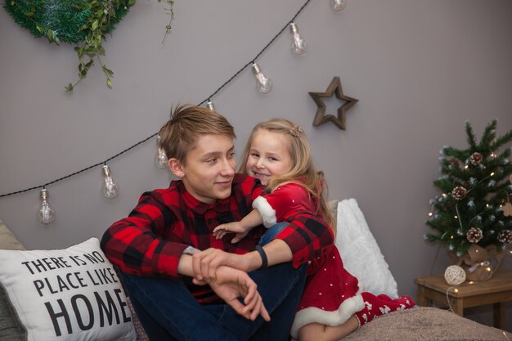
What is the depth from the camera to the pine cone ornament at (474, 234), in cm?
254.1
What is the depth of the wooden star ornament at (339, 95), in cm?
265.6
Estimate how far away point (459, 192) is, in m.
2.60
